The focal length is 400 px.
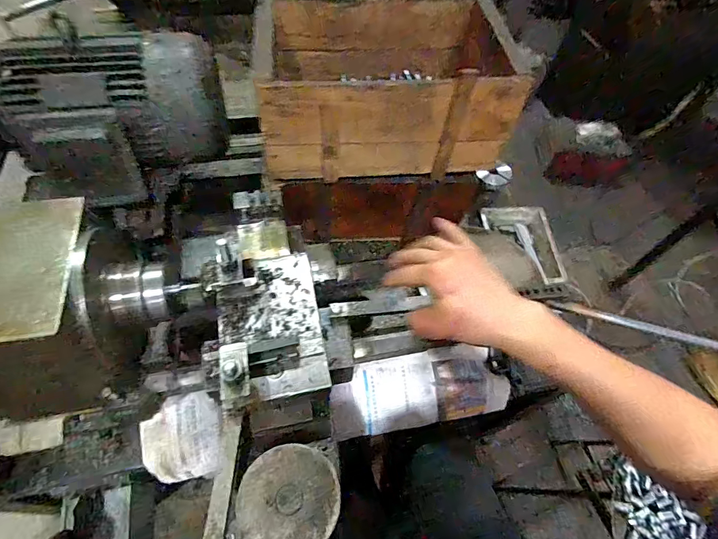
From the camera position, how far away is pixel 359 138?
562mm

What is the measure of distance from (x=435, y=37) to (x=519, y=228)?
37.8 centimetres

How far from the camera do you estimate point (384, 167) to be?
61.4 cm

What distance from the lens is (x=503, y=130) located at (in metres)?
0.582

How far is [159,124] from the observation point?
23.55 inches

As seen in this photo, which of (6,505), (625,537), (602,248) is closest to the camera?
(6,505)

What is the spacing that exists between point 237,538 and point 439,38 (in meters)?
0.754

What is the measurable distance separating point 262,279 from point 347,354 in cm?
14.2

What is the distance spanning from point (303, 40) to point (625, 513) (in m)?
0.892

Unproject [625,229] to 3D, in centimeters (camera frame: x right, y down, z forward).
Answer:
(114.1, -16.8, 171.0)

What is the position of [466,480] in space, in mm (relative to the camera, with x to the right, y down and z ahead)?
(155, 304, 564)

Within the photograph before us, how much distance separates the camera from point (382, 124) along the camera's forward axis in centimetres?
54.6

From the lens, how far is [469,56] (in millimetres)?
696

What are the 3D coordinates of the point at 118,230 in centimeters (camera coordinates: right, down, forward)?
(-38.0, -6.1, 62.7)

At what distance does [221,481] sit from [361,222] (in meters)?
0.466

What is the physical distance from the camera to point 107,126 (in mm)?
556

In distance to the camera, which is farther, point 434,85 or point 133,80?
point 133,80

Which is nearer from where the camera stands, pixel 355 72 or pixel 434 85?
pixel 434 85

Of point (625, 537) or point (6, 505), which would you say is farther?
point (625, 537)

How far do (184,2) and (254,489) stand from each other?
1218mm

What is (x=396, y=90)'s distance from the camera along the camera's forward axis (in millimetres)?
510

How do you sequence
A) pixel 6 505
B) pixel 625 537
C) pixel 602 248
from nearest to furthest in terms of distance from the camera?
pixel 6 505
pixel 625 537
pixel 602 248

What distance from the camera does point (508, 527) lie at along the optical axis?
0.522 m
